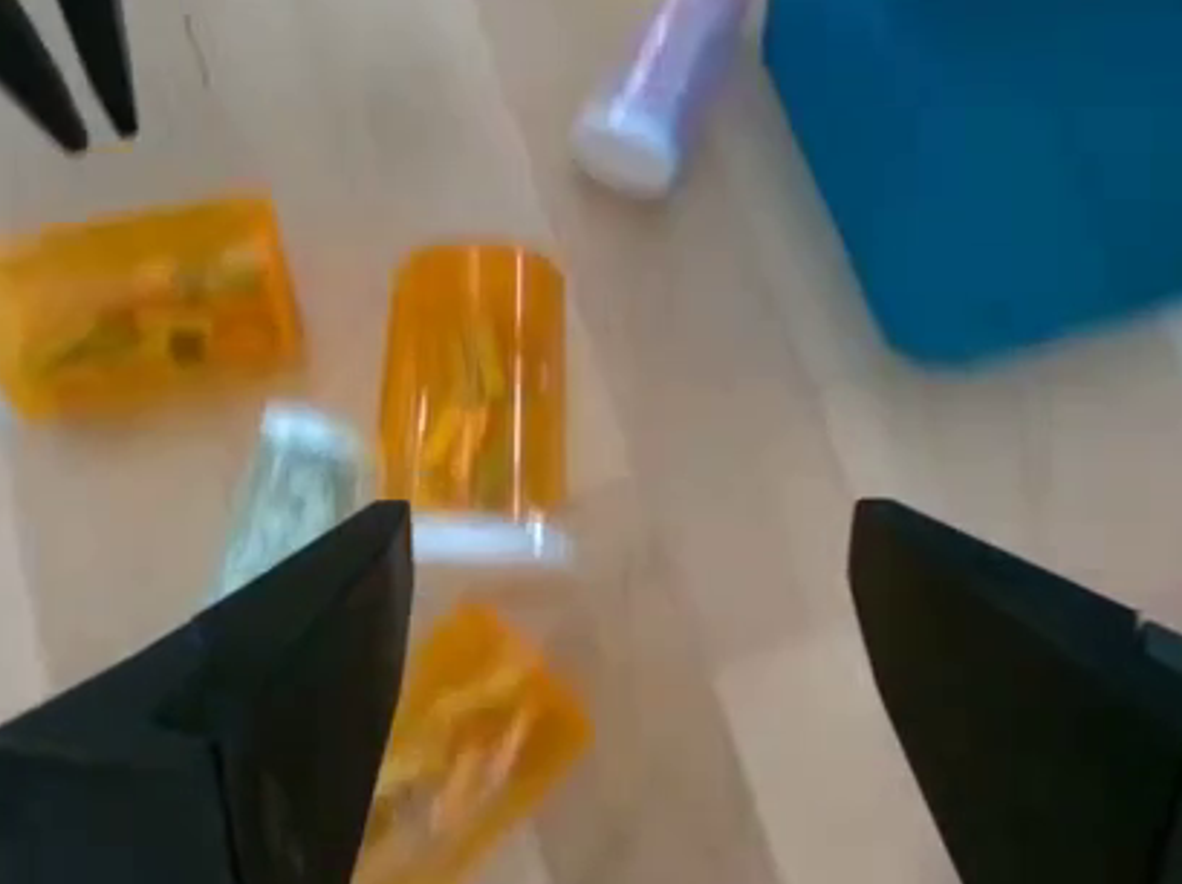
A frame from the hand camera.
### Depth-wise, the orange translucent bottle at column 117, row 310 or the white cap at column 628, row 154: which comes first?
the orange translucent bottle

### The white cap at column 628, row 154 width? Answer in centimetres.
2.8 cm

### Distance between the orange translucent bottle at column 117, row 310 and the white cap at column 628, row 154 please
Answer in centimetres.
12.3 cm

